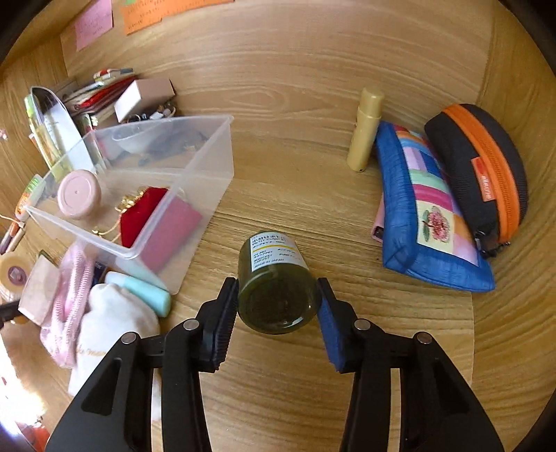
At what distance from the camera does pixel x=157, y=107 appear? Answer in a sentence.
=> Pixel x=157, y=107 sits 0.257 metres from the camera.
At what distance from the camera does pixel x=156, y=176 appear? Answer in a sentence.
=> Pixel x=156, y=176 sits 0.253 metres from the camera.
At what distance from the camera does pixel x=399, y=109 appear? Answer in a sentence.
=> Pixel x=399, y=109 sits 0.208 metres from the camera.
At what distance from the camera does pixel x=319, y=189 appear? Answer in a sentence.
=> Pixel x=319, y=189 sits 0.234 metres from the camera.
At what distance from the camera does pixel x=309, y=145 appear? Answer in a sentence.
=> Pixel x=309, y=145 sits 0.287 metres from the camera.
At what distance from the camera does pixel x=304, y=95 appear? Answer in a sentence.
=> Pixel x=304, y=95 sits 0.239 metres from the camera.
